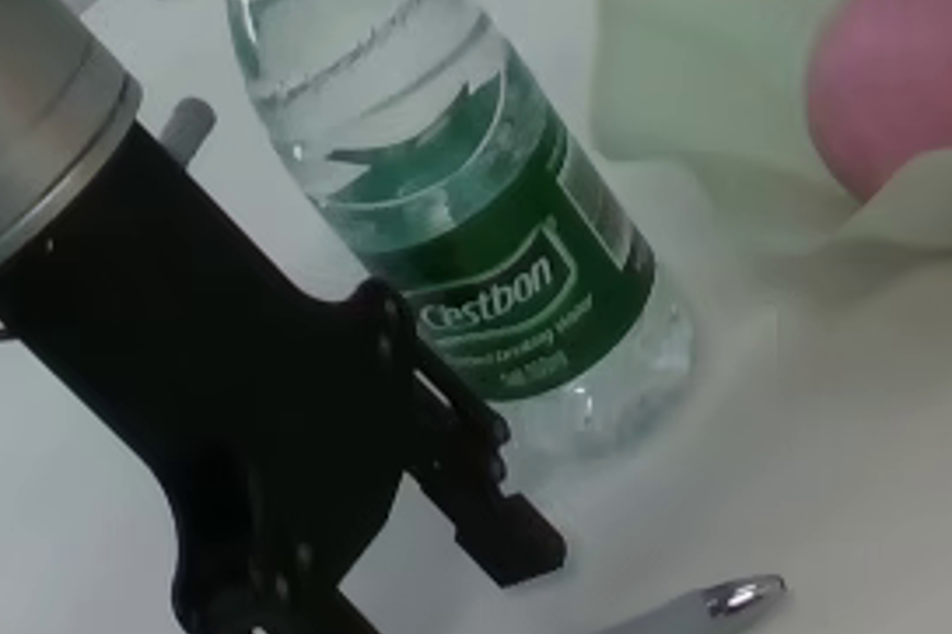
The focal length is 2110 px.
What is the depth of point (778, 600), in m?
0.450
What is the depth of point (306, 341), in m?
0.416
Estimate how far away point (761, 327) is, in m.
0.519
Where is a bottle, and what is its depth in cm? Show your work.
Position in the image: (400, 110)
Endpoints: (348, 243), (541, 92)
Span in pixels = sqrt((541 - 348)^2 + (243 - 92)^2) = 245 px
True span ≈ 5.7 cm
Depth = focal length * true span / span in pixels = 2110 * 5.7 / 245 = 49.1 cm
